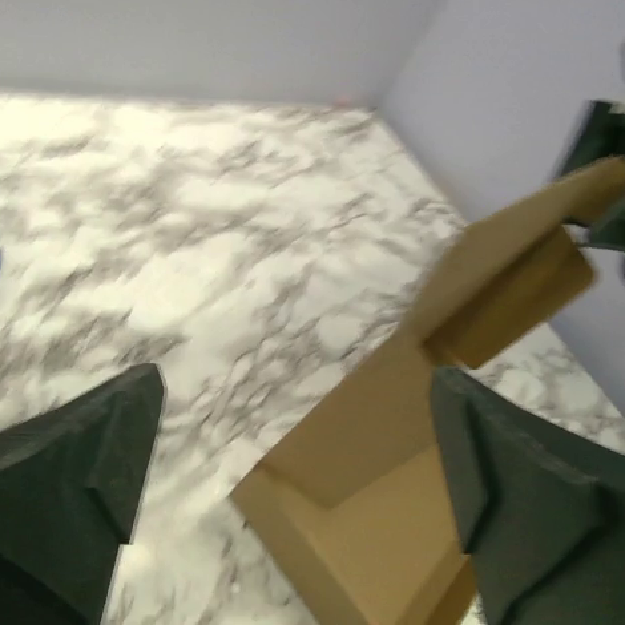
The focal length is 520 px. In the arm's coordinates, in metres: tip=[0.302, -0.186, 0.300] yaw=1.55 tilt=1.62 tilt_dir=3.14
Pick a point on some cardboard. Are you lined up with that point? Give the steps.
Cardboard: pixel (355, 466)
Where the gripper would land, going straight down: (112, 606)
Error right in the picture ≈ 0.109 m
Error up in the picture ≈ 0.064 m
Picture right, in the arm's axes = (cos(yaw), sin(yaw)) = (cos(1.55), sin(1.55)) = (0.021, 1.000)
Picture up, in the arm's axes = (-sin(yaw), cos(yaw)) = (-1.000, 0.021)
Move = error right * picture right + error up * picture up = 0.109 * (0.021, 1.000) + 0.064 * (-1.000, 0.021) = (-0.062, 0.110) m
Goal = tip + move = (0.302, -0.186) + (-0.062, 0.110) = (0.240, -0.076) m
Distance to move = sqrt((-0.062)^2 + 0.110^2) = 0.126 m
Lined up (within 0.02 m)? 0.126 >= 0.02, so no
